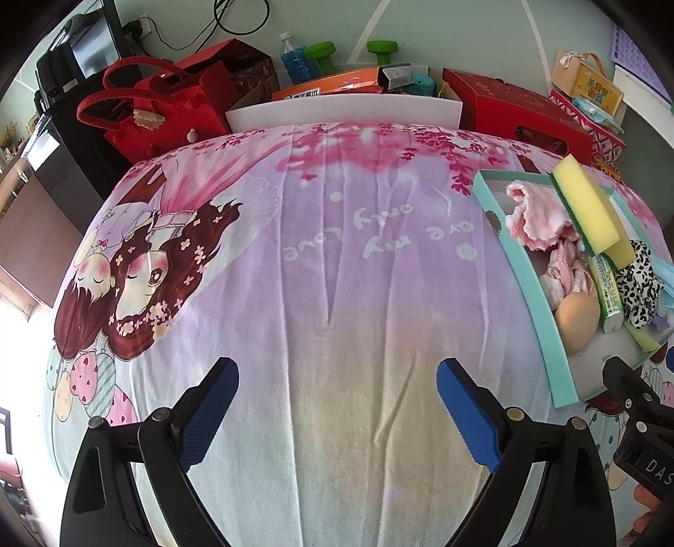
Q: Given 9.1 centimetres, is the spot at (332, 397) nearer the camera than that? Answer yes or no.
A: no
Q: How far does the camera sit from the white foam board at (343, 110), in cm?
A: around 34.2 centimetres
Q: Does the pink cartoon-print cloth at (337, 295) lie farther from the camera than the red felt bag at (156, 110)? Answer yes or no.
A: no
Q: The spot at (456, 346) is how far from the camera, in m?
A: around 0.161 metres
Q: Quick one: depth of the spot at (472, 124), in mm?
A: around 359 millimetres
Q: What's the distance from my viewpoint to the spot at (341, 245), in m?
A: around 0.213 metres
